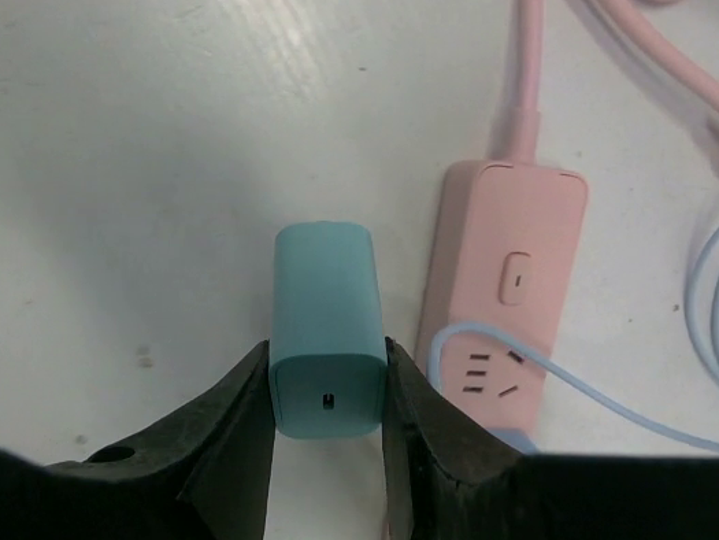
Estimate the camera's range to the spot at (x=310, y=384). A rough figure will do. It's about 0.11 metres away.
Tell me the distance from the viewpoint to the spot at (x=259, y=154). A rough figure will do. 0.18 metres, roughly.
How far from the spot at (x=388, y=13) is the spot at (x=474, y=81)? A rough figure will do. It comes to 0.04 metres.
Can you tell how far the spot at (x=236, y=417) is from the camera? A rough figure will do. The spot at (x=236, y=417) sits about 0.09 metres away.
